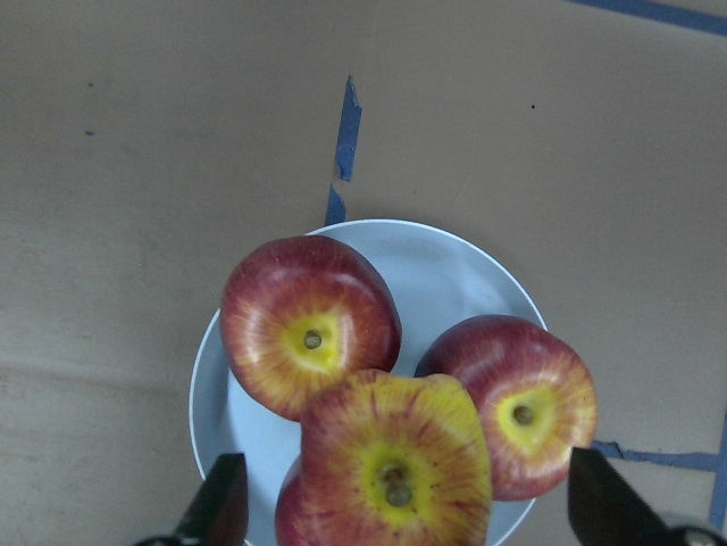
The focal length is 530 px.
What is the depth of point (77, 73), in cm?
25.9
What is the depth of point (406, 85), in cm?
27.0
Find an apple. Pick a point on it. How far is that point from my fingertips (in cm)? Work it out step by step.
Where the fingertips would meet: pixel (405, 464), depth ≈ 16.0 cm
Apple: pixel (309, 317), depth ≈ 19.9 cm
Forward = object depth − fingertip depth = 19.9 − 16.0 = 3.9 cm
Right of the fingertips ≈ -3.3 cm
Down from the fingertips ≈ -4.2 cm
Straight-line distance = √(forward² + right² + down²) = √(3.9² + (-3.3)² + (-4.2)²) = 6.6 cm
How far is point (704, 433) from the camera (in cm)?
28.8
